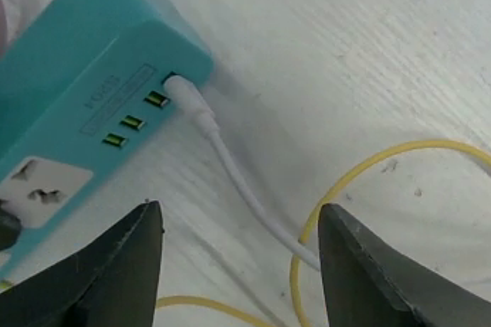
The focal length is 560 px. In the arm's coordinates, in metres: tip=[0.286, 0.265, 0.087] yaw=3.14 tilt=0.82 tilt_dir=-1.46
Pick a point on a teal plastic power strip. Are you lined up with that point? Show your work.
Teal plastic power strip: at (73, 98)
Going straight down, the gripper lands at: (263, 182)
Offset right in the picture ≈ -0.053 m
Offset up in the picture ≈ 0.033 m
Picture right, in the arm's axes = (cos(yaw), sin(yaw)) = (cos(3.14), sin(3.14)) = (-1.000, 0.002)
Picture up, in the arm's axes = (-sin(yaw), cos(yaw)) = (-0.002, -1.000)
Move = offset right · picture right + offset up · picture up = -0.053 · (-1.000, 0.002) + 0.033 · (-0.002, -1.000) = (0.053, -0.033) m
New position = tip + move = (0.286, 0.265) + (0.053, -0.033) = (0.339, 0.232) m
Length of the move = √(0.053² + (-0.033)²) = 0.062 m
Lined up (within 0.02 m)? 0.062 ≥ 0.02, so no
